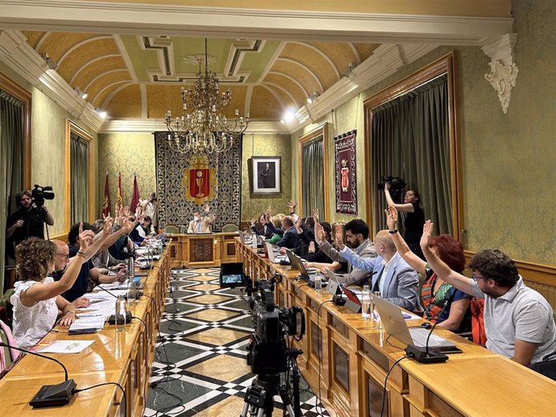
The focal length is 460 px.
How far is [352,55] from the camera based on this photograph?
745 cm

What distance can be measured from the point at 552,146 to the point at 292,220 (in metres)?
4.22

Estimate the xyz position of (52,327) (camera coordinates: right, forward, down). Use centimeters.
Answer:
(-141, 291, 74)

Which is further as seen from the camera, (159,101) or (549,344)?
(159,101)

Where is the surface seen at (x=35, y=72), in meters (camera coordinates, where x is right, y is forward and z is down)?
(-3.42, 6.57, -1.93)

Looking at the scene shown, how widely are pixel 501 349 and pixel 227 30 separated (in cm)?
325

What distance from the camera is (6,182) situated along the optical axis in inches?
233

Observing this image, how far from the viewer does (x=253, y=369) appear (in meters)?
2.36

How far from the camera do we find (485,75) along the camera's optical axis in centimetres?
446

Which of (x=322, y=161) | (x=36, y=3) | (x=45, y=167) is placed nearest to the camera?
(x=36, y=3)

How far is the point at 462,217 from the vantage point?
5043 mm

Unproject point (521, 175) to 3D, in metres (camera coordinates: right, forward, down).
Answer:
(2.19, 4.17, -0.30)

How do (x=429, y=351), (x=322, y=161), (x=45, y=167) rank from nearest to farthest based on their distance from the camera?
(x=429, y=351)
(x=45, y=167)
(x=322, y=161)

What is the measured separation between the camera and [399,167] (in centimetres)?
641

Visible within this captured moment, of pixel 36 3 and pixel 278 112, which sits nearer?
pixel 36 3

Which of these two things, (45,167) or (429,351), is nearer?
(429,351)

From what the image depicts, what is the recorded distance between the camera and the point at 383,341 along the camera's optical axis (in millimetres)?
2422

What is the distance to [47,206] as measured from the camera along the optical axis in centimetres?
748

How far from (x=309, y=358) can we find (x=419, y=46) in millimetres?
3961

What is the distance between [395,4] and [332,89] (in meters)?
4.41

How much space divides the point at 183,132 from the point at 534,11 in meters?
9.03

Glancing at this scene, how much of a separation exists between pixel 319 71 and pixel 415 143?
3636 mm

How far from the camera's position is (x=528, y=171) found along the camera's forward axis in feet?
13.4
